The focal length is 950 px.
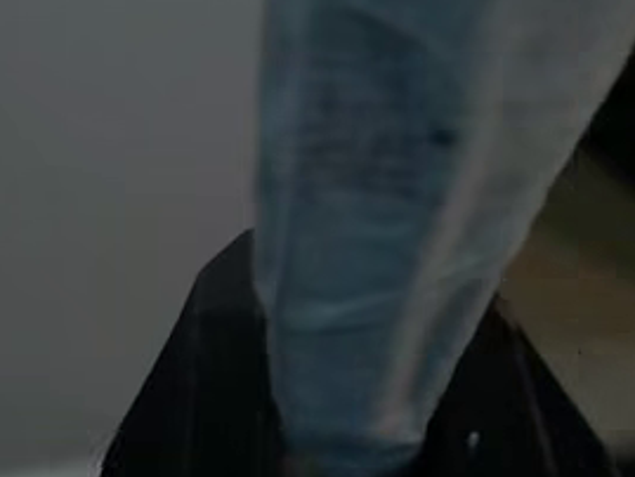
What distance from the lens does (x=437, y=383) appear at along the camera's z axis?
7.0 cm

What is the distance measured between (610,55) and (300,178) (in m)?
0.020

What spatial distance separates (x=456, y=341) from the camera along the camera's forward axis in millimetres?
68

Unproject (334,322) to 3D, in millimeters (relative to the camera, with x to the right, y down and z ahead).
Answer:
(1, 5, 64)

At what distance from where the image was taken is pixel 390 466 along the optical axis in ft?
0.247

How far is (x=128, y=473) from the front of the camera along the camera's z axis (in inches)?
2.68

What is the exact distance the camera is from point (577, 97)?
0.058 m

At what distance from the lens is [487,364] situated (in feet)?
0.248

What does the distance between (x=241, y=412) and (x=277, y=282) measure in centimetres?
1.2

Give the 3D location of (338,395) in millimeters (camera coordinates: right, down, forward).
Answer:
(1, 11, 69)

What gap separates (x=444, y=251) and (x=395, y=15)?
1.5cm

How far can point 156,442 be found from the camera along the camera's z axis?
0.069 meters

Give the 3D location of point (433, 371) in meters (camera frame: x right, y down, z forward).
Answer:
(0.008, 0.009, 0.068)

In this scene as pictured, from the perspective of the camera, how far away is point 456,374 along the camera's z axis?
0.244 feet

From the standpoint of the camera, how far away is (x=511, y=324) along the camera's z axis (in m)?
0.080
